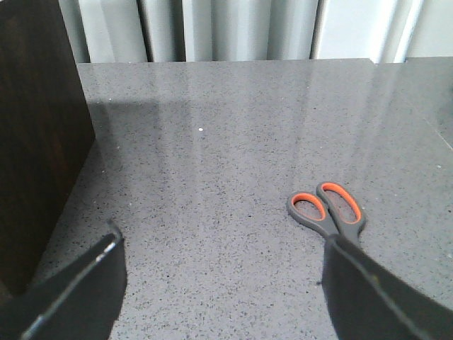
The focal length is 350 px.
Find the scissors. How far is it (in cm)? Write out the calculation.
Pixel: (330, 223)
Edges: (288, 199), (365, 220)
Apparent size = sqrt((365 - 288)^2 + (220 - 199)^2) = 80 px
True size: about 8.3 cm
Depth = focal length * true size / apparent size = 350 * 8.3 / 80 = 36.3 cm
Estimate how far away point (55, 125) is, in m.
0.36
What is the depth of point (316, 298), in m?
0.31
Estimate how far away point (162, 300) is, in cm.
30.6
